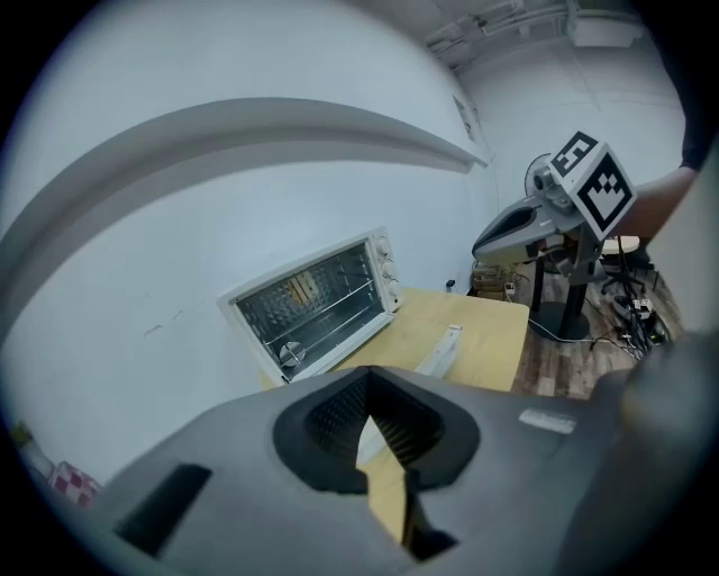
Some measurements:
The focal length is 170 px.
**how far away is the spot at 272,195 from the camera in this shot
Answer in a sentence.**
Relative to the camera, the spot at 272,195 sits at a depth of 0.493 metres.

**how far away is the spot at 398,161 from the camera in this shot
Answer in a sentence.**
Relative to the camera, the spot at 398,161 sits at a depth of 0.853 metres.

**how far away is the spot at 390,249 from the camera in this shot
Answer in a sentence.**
Relative to the camera, the spot at 390,249 sits at a depth of 0.464 metres.

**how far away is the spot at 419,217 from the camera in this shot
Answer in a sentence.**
Relative to the camera, the spot at 419,217 sits at a depth of 1.013 metres.

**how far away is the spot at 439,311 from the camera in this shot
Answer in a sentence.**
Relative to the camera, the spot at 439,311 sits at a depth of 0.479 metres.

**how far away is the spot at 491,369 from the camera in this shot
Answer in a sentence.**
Relative to the camera, the spot at 491,369 sits at a depth of 0.259 metres.

